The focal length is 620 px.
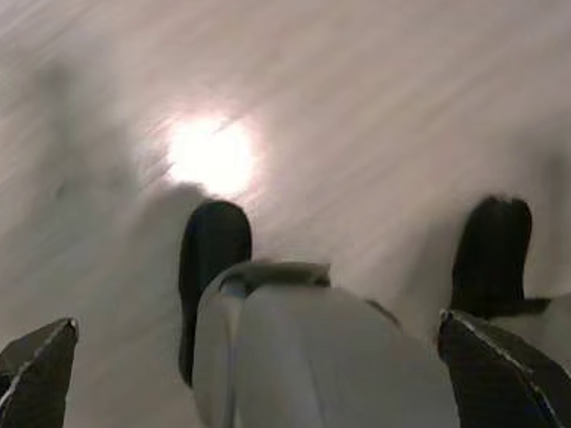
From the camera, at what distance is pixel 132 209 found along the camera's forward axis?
58.3 centimetres

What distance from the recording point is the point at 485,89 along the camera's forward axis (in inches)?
25.47

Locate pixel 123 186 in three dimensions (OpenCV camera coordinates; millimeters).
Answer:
(-155, -26, 578)

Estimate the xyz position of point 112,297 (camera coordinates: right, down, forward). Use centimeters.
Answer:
(-16.9, 8.1, 58.5)

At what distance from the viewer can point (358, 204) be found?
64.1cm

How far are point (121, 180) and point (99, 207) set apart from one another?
3.4 cm

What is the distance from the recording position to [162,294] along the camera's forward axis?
60.6 centimetres

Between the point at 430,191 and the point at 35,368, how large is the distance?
59.4 centimetres

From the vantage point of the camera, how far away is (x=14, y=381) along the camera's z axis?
80 mm

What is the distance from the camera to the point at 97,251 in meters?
0.58

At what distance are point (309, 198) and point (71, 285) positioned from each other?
0.25 meters

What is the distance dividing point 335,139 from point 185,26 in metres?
0.18

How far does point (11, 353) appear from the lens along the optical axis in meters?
0.09

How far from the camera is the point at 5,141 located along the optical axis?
0.56 meters

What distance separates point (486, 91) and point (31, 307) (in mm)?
499

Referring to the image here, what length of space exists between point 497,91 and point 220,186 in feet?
0.96

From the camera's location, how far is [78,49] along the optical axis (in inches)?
22.49

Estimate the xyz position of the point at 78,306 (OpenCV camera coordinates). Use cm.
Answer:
(-20.2, 9.0, 58.0)
